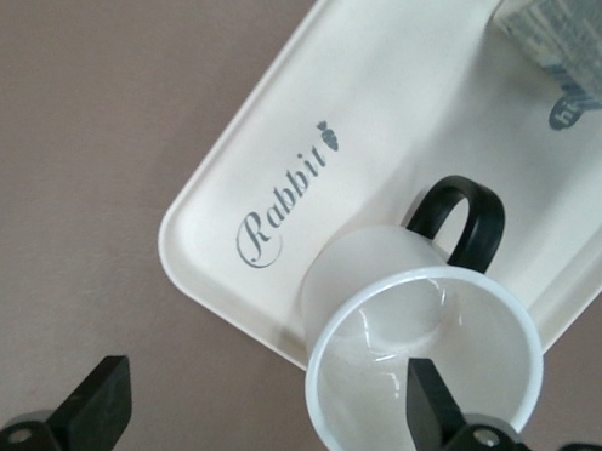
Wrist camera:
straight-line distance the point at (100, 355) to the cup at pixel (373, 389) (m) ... 0.16
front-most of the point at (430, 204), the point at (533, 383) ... point at (533, 383)
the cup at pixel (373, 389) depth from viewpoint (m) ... 0.25
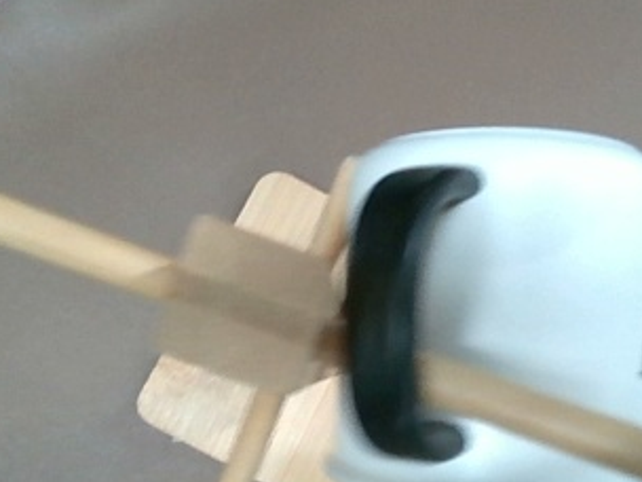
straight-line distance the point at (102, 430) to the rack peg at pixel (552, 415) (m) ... 0.38
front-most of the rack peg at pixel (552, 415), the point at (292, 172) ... rack peg at pixel (552, 415)
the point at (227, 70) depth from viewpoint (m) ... 0.51
